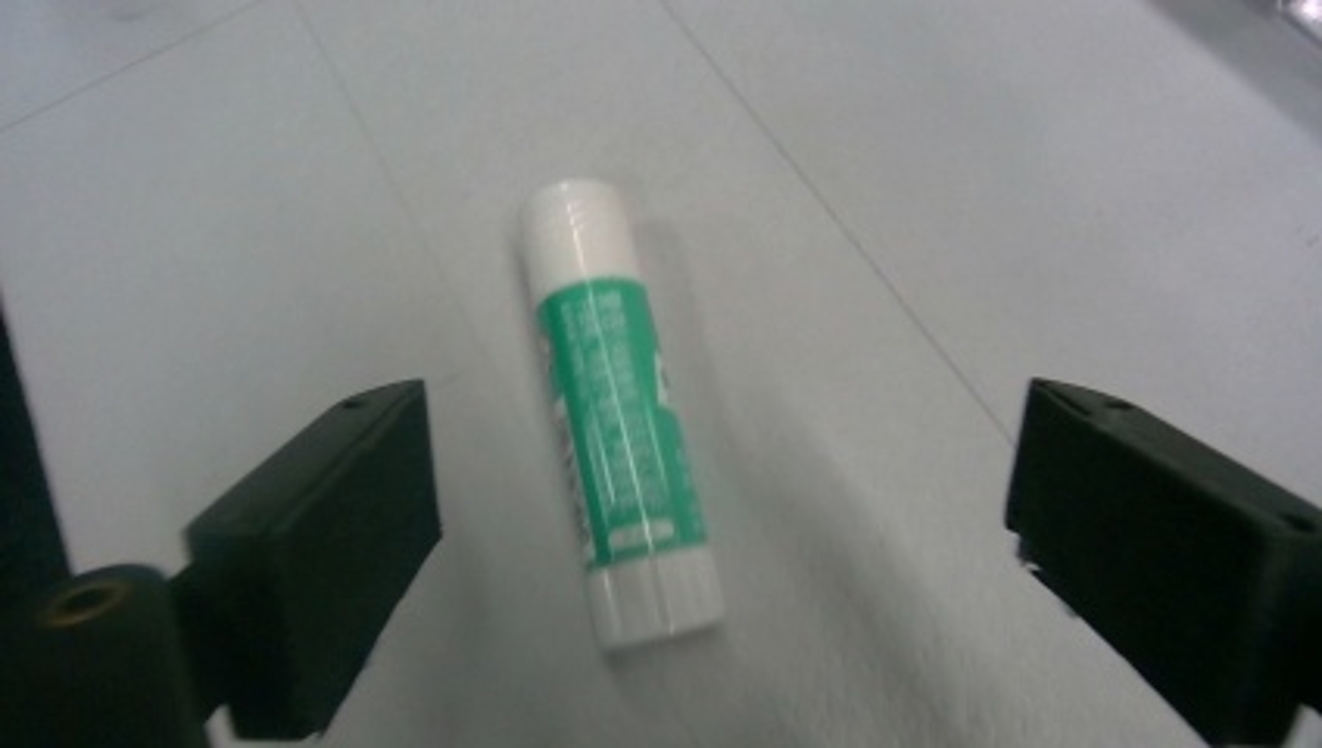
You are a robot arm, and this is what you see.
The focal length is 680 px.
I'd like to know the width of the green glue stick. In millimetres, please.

24mm

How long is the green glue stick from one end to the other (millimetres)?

107mm

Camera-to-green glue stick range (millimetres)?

142mm

